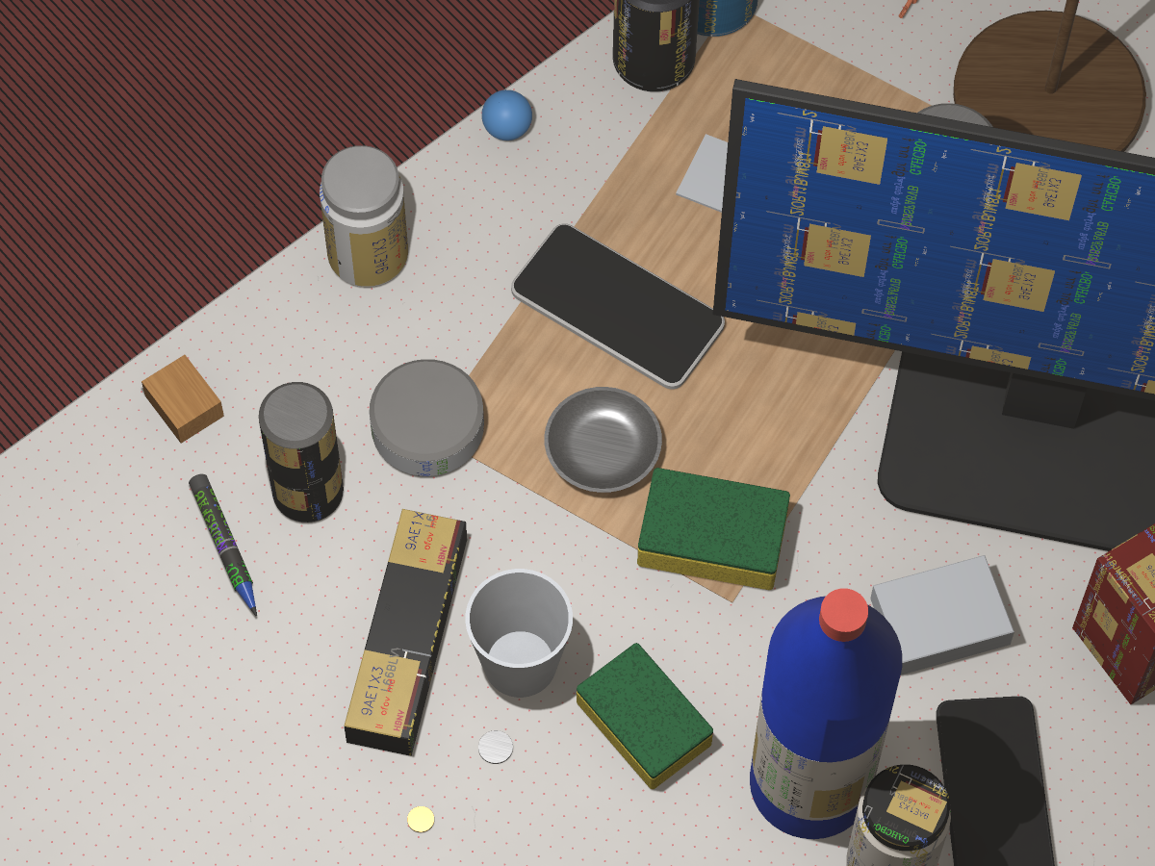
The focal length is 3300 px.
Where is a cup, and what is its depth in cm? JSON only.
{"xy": [519, 629], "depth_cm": 240.5}
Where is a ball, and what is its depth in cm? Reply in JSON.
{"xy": [506, 114], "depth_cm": 256.4}
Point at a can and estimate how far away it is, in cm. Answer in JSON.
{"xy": [301, 451], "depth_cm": 233.8}
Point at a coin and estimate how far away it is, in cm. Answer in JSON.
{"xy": [495, 747], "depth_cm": 237.0}
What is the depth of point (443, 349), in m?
2.514
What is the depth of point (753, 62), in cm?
262.9
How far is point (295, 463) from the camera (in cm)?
235.4
